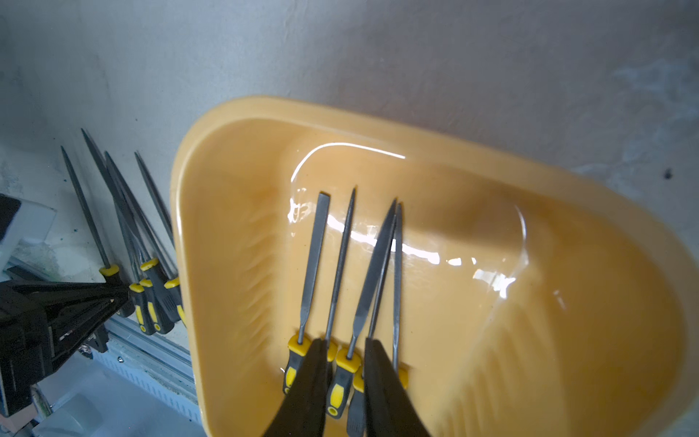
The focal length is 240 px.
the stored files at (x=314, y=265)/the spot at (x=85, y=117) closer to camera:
The stored files at (x=314, y=265)
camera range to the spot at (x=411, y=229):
13.4 centimeters
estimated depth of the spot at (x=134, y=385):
36.8 centimeters
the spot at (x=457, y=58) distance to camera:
10.4 centimeters
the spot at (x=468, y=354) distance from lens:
14.7 centimeters
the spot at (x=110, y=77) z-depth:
17.7 centimeters
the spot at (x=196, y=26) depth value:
14.0 centimeters
